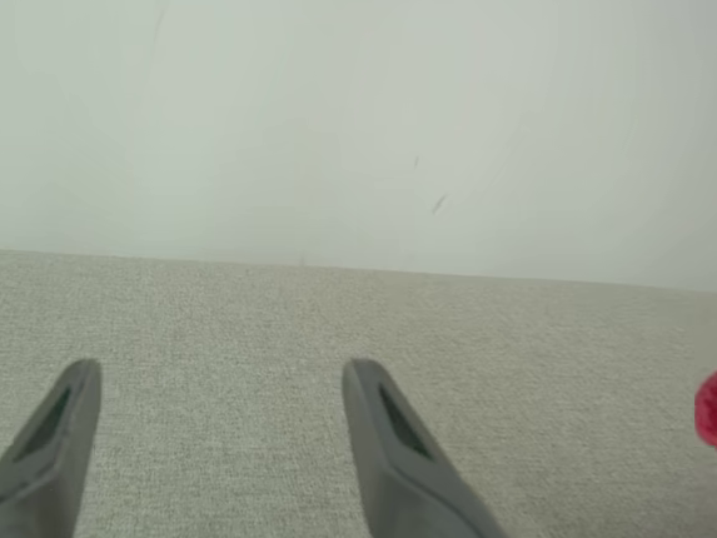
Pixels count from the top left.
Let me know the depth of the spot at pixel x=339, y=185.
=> 21.3 in
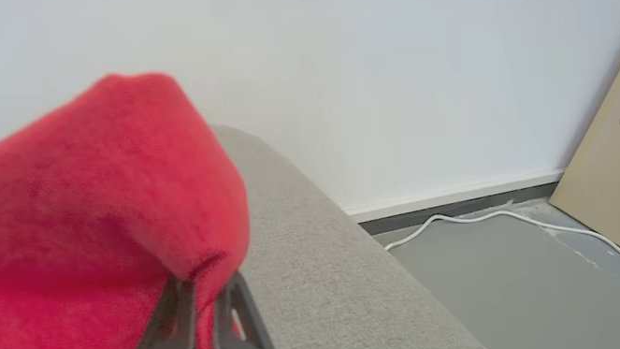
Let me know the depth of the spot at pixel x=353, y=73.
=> 27.6 in
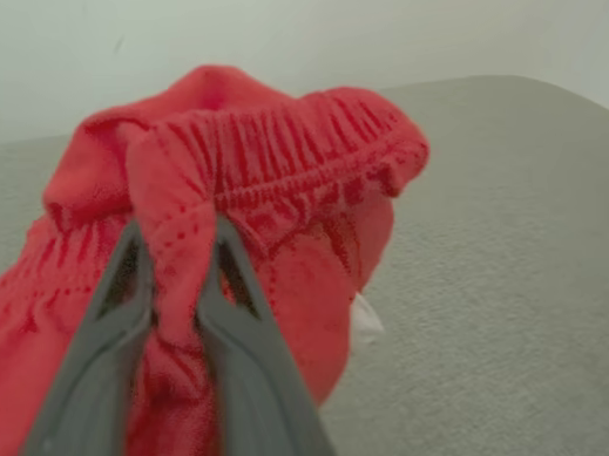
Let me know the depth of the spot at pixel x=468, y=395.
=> 10.8 in
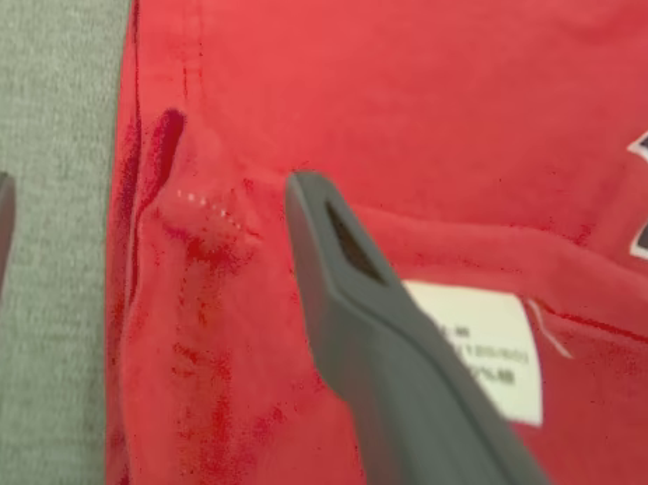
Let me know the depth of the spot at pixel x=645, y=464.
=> 6.8 in
